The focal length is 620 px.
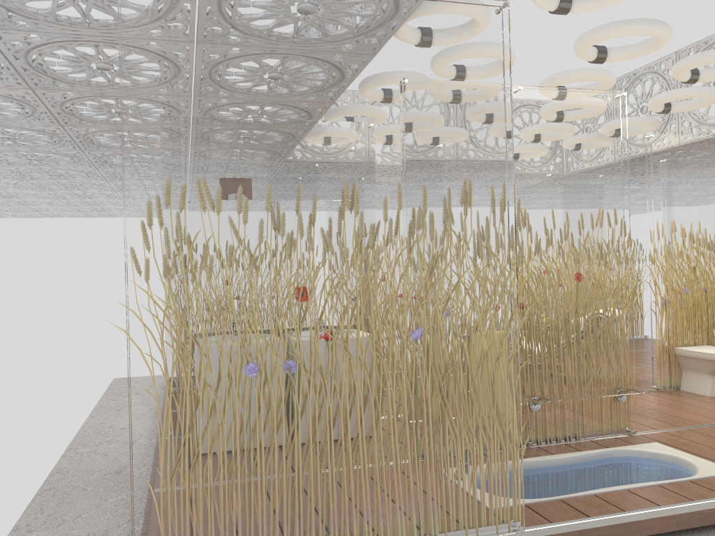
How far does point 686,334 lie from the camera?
634 centimetres

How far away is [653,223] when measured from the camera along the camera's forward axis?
6254mm

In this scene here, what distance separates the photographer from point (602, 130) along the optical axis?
15.2 ft

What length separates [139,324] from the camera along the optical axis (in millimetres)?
2549

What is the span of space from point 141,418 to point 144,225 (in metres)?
0.80

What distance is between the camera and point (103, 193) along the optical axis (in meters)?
10.9

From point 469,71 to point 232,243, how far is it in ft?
4.58

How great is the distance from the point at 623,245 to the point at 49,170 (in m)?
7.36

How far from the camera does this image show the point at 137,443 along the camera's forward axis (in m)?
2.54

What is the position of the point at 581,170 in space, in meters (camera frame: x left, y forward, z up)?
(-1.66, 4.58, 0.72)

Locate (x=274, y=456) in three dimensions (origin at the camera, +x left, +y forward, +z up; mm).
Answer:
(363, 2691, -818)

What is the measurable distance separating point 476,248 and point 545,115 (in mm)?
2005

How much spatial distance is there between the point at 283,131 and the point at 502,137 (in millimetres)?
1067

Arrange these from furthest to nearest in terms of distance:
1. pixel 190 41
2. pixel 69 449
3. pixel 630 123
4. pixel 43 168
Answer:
pixel 43 168 > pixel 630 123 > pixel 69 449 > pixel 190 41

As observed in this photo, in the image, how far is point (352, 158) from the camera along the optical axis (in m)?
2.80

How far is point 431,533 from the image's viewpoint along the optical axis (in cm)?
288

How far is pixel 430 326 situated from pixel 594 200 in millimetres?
2351

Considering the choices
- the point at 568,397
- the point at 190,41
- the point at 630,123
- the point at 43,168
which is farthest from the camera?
the point at 43,168

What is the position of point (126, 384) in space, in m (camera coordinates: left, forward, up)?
(3.19, 8.53, -1.60)

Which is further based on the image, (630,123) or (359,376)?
(630,123)

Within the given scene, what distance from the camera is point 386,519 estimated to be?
2827 millimetres

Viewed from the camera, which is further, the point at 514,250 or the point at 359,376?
the point at 514,250

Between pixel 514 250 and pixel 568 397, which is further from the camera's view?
pixel 568 397
